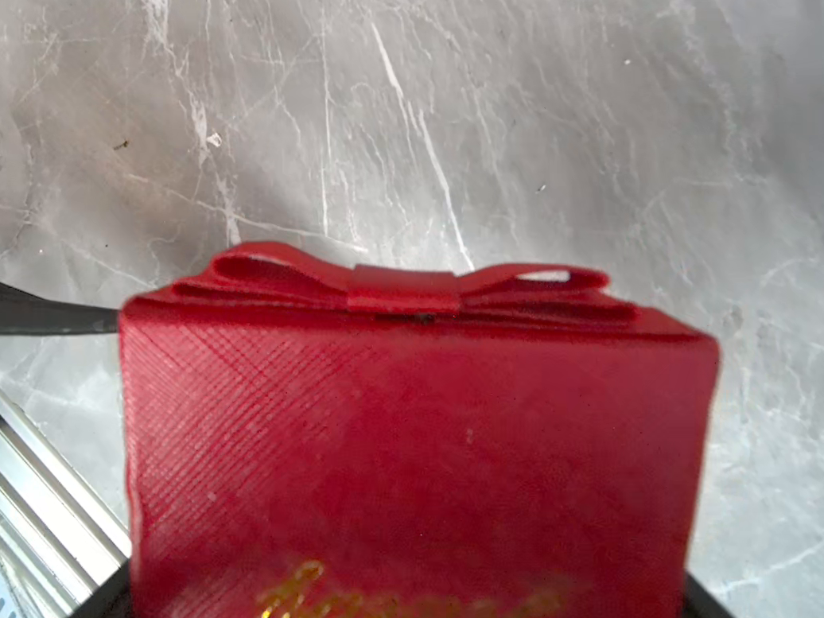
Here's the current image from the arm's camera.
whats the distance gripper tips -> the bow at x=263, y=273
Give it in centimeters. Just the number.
5.7
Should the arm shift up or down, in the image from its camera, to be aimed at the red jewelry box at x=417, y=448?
up
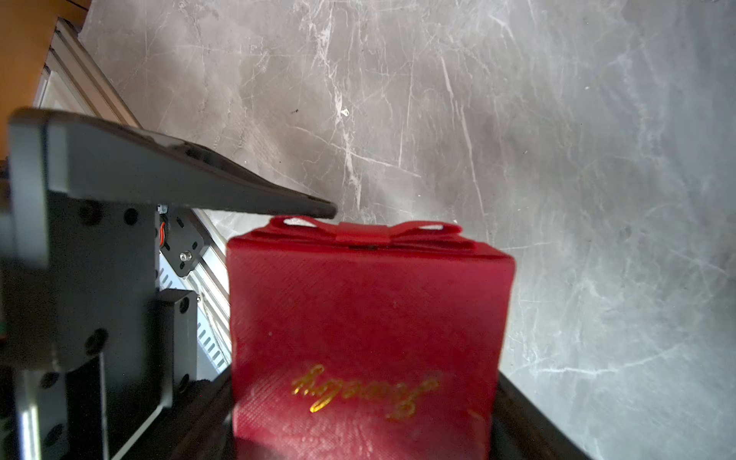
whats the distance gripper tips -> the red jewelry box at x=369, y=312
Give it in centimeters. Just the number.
4.0
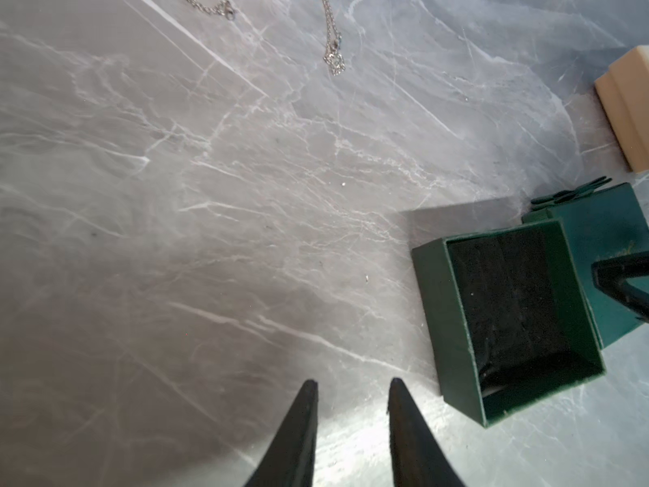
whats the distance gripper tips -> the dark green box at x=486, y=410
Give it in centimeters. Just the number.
7.6
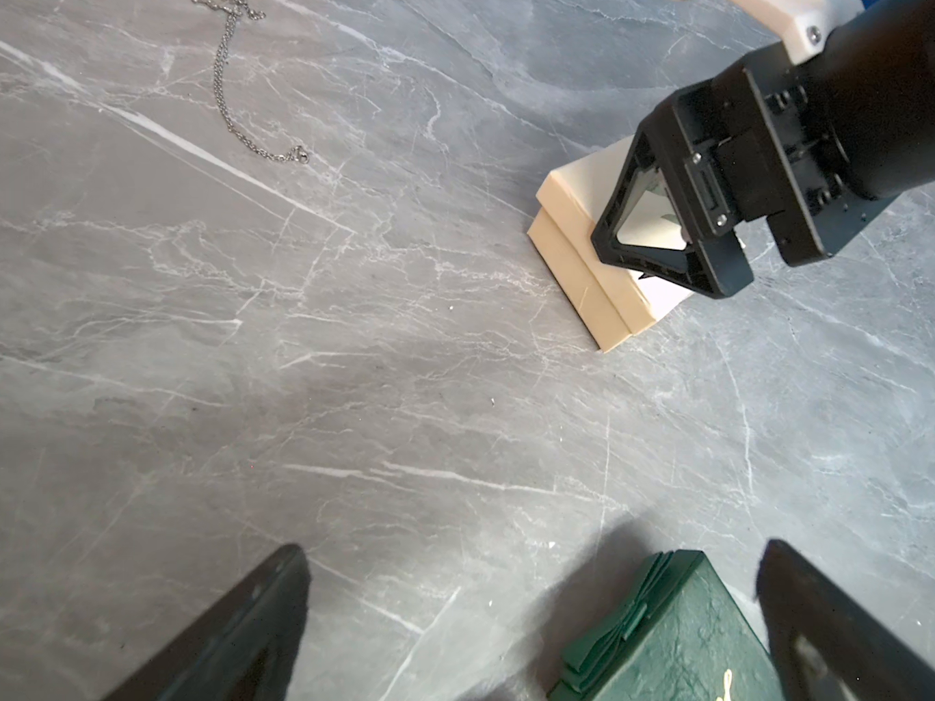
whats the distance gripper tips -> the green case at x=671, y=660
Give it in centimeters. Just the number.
13.2
